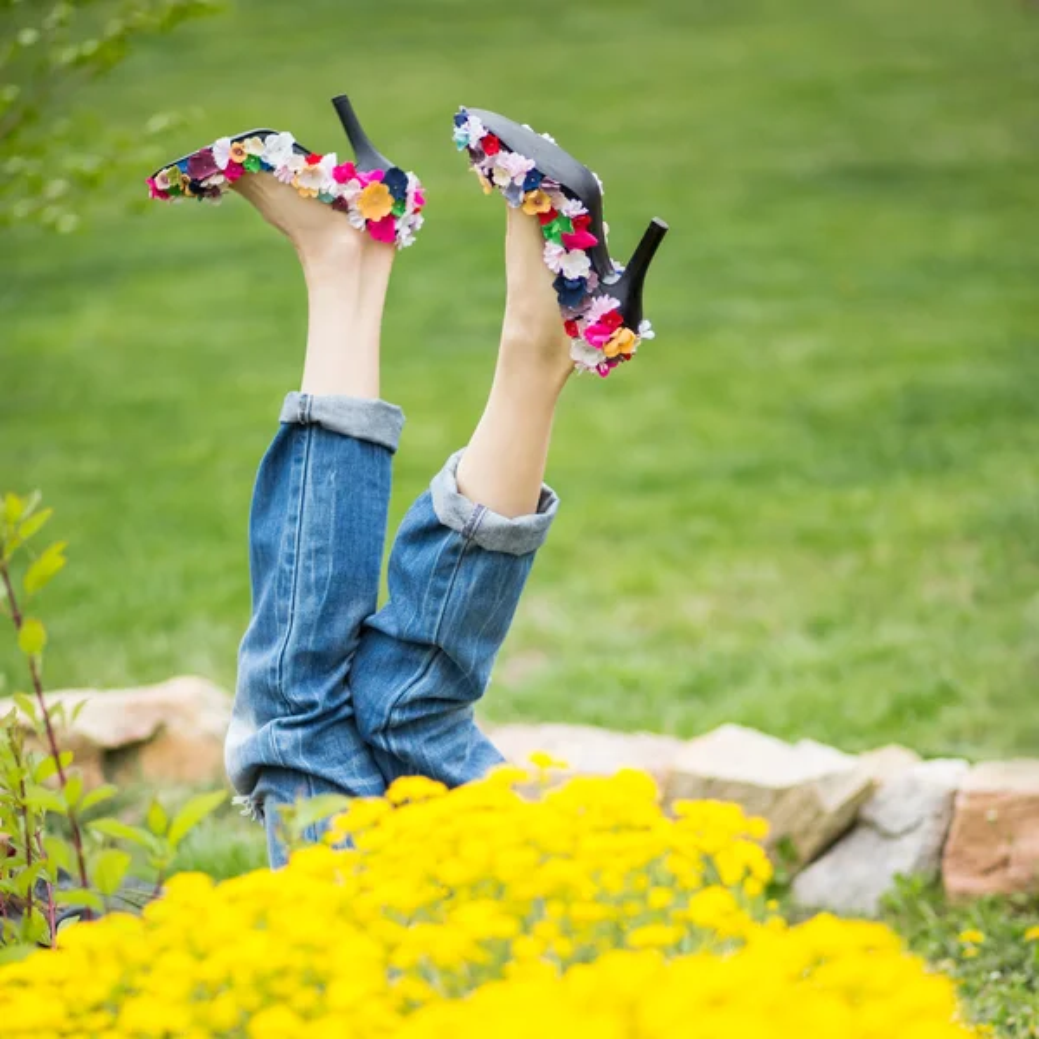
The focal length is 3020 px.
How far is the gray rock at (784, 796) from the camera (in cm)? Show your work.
Endpoints: (688, 740), (850, 825)
Actual size ≈ 34.8 cm
Size in pixels = √((850 − 688)² + (825 − 740)²) = 183 px
Depth = focal length × actual size / size in pixels = 3020 × 34.8 / 183 = 574.3 cm
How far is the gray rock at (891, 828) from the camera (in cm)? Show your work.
Endpoints: (965, 761), (833, 912)
Actual size ≈ 37.9 cm
Size in pixels = √((965 − 833)² + (912 − 761)²) = 201 px
Depth = focal length × actual size / size in pixels = 3020 × 37.9 / 201 = 569.4 cm
